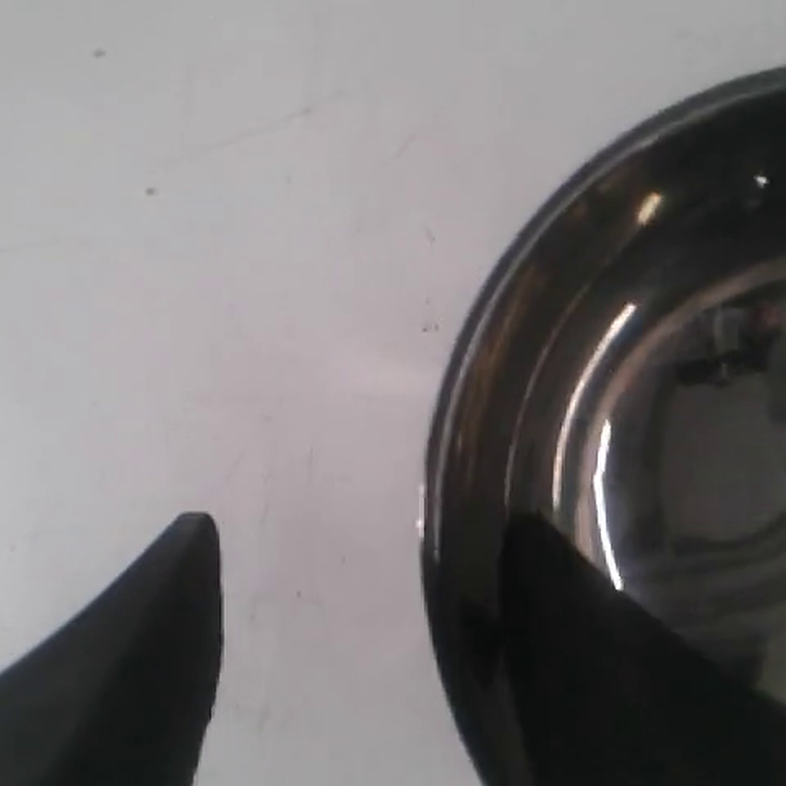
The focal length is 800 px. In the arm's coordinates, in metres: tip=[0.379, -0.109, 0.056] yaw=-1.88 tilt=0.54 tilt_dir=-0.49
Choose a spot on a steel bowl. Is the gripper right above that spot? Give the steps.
Steel bowl: at (682, 411)
Where the gripper would land: (333, 551)
Gap right in the image ≈ 0.056 m
Gap up in the image ≈ 0.026 m
Image right, in the arm's axes = (cos(yaw), sin(yaw)) = (cos(-1.88), sin(-1.88)) = (-0.304, -0.953)
Image up, in the arm's axes = (-sin(yaw), cos(yaw)) = (0.953, -0.304)
Move = gap right × image right + gap up × image up = 0.056 × (-0.304, -0.953) + 0.026 × (0.953, -0.304) = (0.008, -0.061) m
Goal = tip + move = (0.379, -0.109) + (0.008, -0.061) = (0.387, -0.170) m
Distance to move = √(0.008² + (-0.061)²) = 0.062 m
Lined up (within 0.02 m)? 0.062 ≥ 0.02, so no
